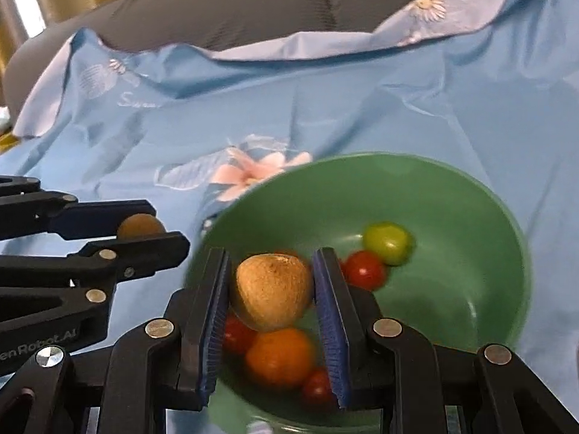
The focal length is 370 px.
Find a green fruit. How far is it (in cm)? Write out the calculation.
Position in the image: (386, 240)
Opposite edges: (377, 256), (399, 226)
Size in the image = √((399 − 377)² + (256 − 226)²) = 37 px
Real size ≈ 2.8 cm
Distance = focal length × real size / size in the image = 370 × 2.8 / 37 = 28.0 cm
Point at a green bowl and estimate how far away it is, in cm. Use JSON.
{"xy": [463, 286], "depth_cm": 22.6}
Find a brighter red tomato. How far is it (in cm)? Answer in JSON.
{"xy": [363, 267], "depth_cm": 25.2}
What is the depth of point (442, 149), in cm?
37.6
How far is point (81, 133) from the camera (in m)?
0.60
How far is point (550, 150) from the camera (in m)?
0.34
